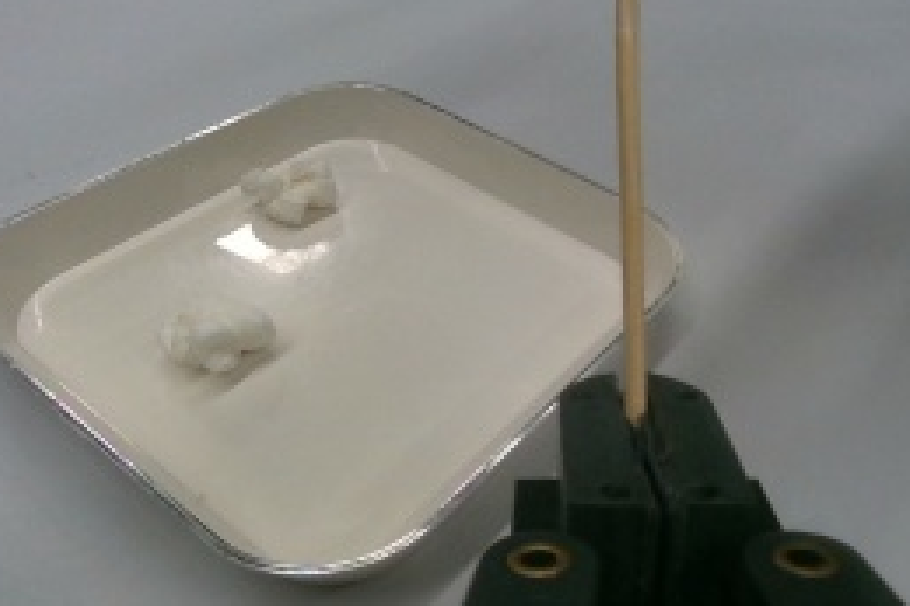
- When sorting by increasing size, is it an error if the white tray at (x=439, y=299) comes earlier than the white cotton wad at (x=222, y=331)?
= yes
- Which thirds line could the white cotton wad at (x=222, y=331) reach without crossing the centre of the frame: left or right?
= left
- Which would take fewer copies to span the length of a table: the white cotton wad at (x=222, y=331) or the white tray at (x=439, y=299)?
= the white tray
